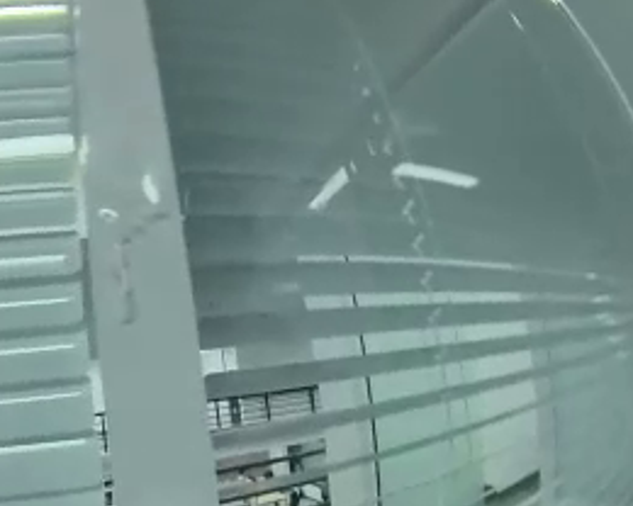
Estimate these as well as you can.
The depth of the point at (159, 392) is 0.094 metres.
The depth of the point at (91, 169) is 0.110 metres.
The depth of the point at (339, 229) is 0.194 metres.
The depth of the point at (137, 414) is 0.088 metres.
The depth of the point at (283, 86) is 0.217 metres.
